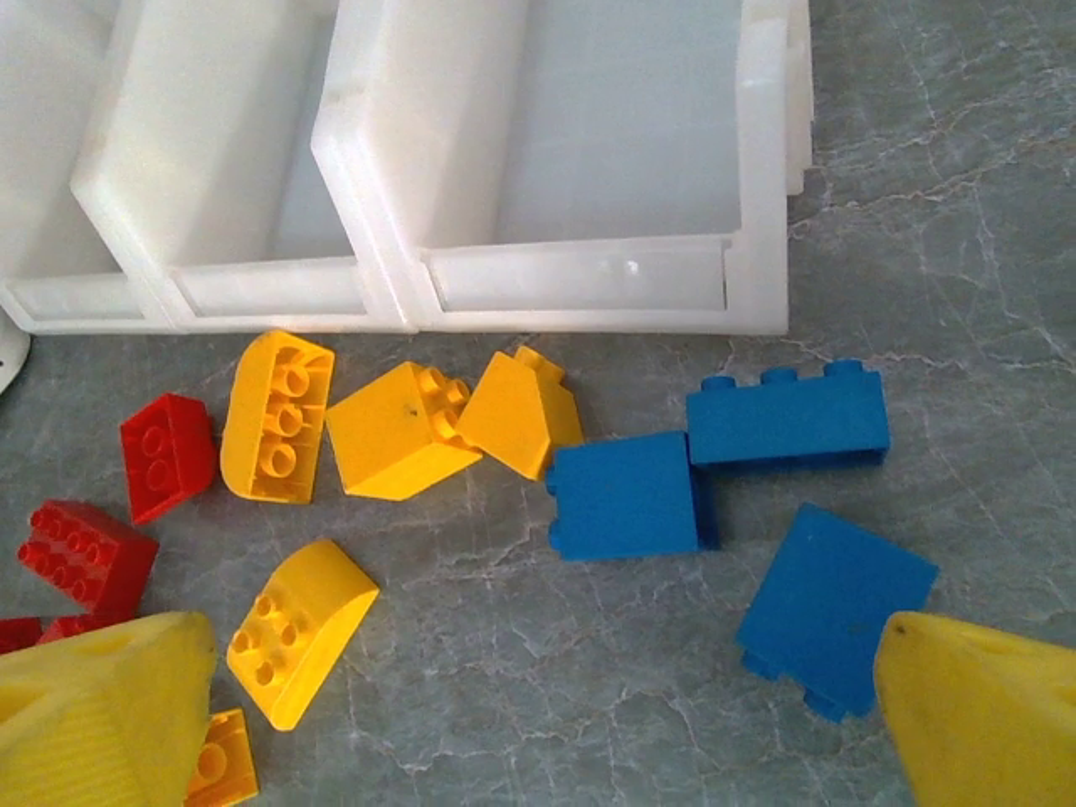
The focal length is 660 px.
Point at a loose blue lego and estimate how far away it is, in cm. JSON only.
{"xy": [836, 607], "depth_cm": 15.2}
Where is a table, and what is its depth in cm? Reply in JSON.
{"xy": [942, 253], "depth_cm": 18.7}
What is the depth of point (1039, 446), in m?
0.168
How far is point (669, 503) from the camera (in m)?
0.173
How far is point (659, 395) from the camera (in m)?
0.214
